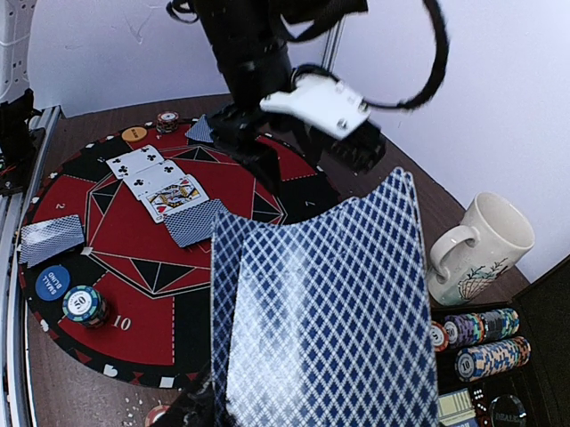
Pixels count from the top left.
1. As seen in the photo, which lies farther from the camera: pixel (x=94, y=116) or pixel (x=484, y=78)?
pixel (x=94, y=116)
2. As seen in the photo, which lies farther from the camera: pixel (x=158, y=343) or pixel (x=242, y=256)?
pixel (x=158, y=343)
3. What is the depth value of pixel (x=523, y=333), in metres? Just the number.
0.285
